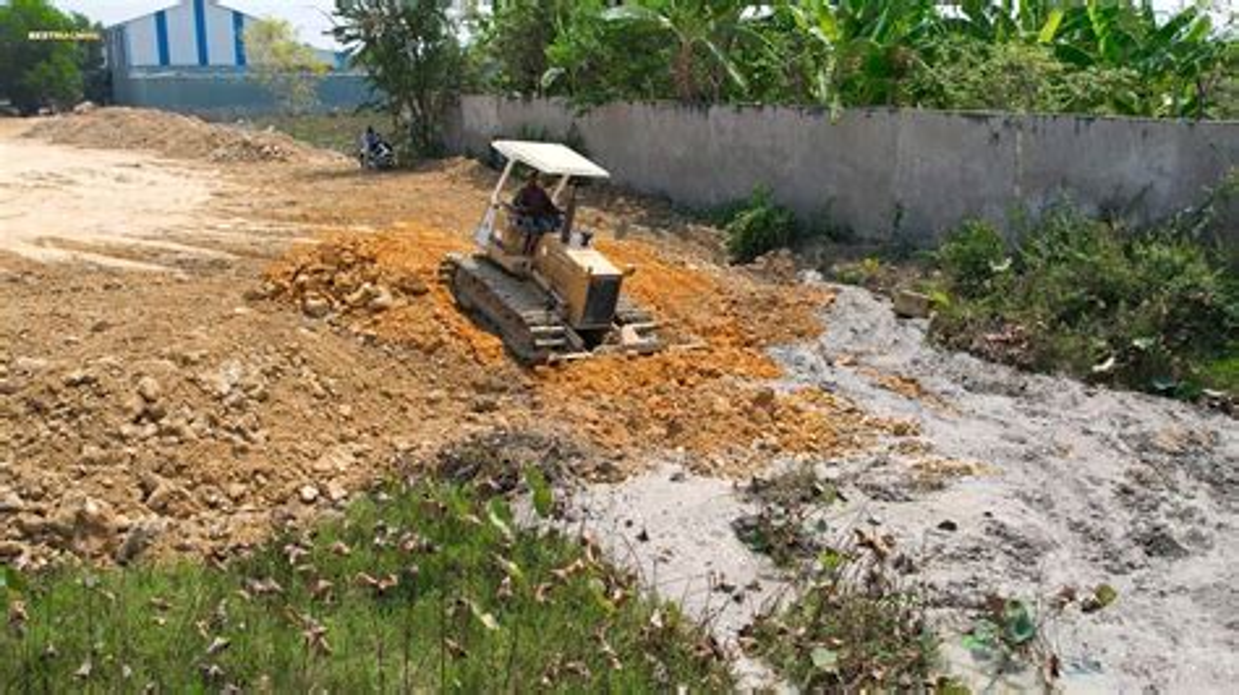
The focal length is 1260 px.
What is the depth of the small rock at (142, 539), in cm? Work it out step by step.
Endpoints: (159, 519), (117, 562)
Actual size ≈ 34.0 cm
Size in pixels = √((159 − 117)² + (562 − 519)²) = 60 px
Depth = focal length × actual size ÷ size in pixels = 1260 × 34.0 ÷ 60 = 714.0 cm
